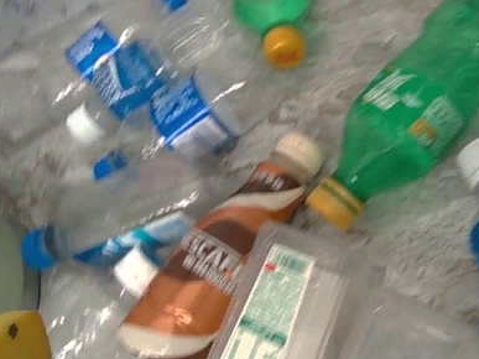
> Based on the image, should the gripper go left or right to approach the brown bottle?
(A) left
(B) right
(A) left
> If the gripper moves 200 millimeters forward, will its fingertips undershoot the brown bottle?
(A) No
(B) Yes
(A) No
